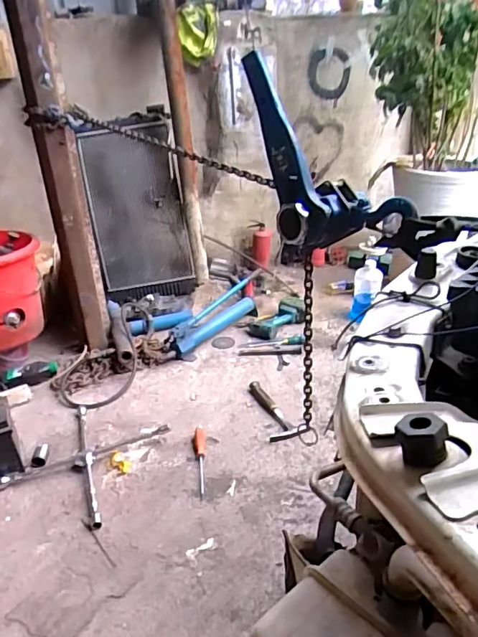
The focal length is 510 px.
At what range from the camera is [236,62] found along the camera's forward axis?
247.7 centimetres

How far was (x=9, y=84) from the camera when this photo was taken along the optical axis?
95.56 inches

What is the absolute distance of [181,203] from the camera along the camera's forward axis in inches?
105.19

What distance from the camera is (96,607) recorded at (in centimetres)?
114.9

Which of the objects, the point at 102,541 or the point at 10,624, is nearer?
the point at 10,624

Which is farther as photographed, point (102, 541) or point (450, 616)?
point (102, 541)

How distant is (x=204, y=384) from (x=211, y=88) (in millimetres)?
1615

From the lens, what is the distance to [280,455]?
1.559 meters

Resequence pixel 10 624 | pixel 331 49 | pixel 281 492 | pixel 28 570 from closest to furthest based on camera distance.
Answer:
1. pixel 10 624
2. pixel 28 570
3. pixel 281 492
4. pixel 331 49

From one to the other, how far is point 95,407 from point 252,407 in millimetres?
578

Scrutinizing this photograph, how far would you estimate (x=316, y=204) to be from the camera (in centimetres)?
84.0

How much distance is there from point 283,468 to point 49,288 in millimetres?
1502

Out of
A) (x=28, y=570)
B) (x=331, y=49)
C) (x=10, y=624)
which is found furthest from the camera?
(x=331, y=49)

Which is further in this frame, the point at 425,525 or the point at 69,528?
the point at 69,528

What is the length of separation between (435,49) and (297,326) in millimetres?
1192

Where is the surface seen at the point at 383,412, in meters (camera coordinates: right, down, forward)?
(0.087, 0.056, 0.306)

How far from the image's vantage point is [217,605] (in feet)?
3.712

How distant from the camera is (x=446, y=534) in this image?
196 mm

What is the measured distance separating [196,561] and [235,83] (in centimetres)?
218.3

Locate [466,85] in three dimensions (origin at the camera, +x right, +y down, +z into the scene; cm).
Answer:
(81.9, -83.7, 183.1)

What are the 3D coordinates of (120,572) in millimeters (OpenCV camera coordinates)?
(-284, 610, 1225)

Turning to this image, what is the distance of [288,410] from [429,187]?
1377mm

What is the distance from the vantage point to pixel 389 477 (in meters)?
0.243
